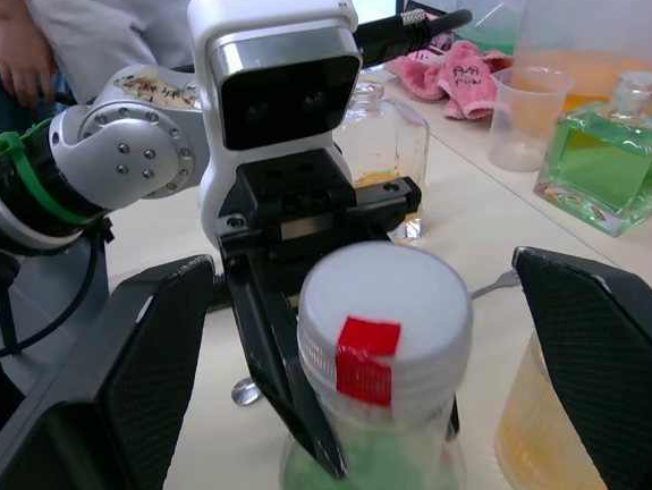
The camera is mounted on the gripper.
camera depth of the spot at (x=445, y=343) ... 3 inches
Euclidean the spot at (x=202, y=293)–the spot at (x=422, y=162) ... 11 inches
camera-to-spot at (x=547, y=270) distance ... 4 inches
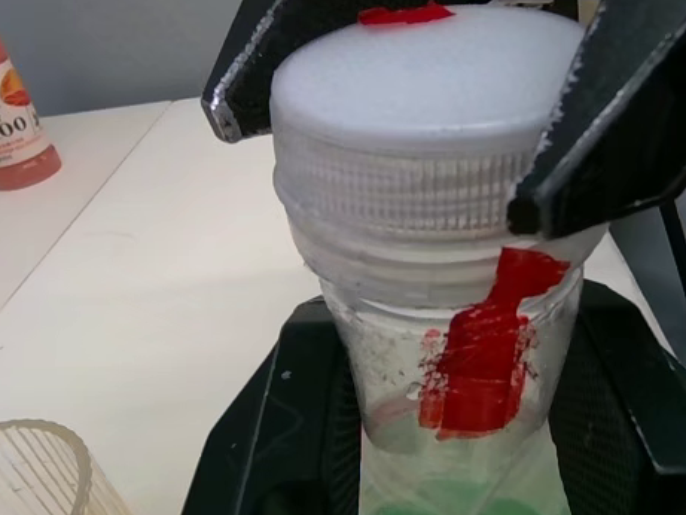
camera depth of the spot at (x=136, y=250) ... 17 inches
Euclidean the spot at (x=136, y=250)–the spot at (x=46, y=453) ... 10 inches
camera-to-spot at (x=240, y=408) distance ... 3 inches
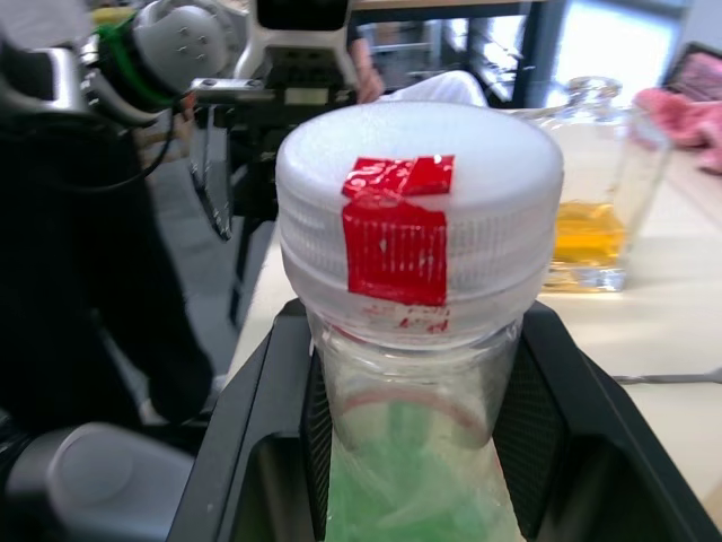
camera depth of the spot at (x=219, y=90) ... 7 inches
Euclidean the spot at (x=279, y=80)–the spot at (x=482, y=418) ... 7 inches
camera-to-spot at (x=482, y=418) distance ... 3 inches
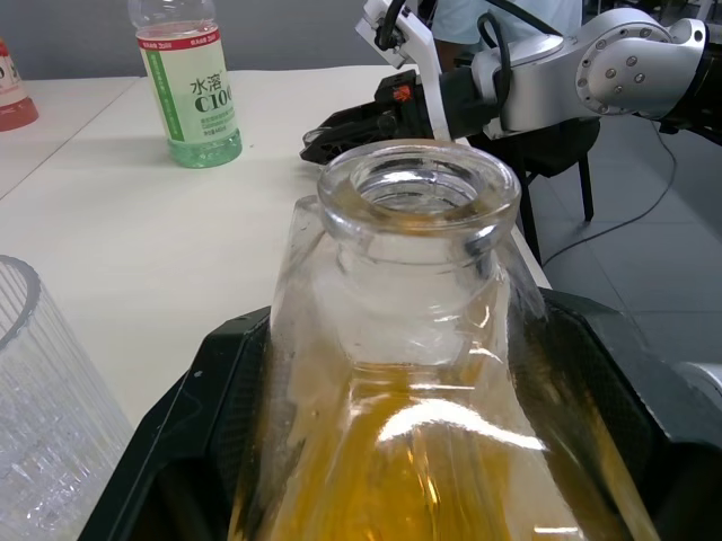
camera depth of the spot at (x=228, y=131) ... 15 inches
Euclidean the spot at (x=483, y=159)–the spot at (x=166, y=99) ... 13 inches
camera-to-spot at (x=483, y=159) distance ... 4 inches
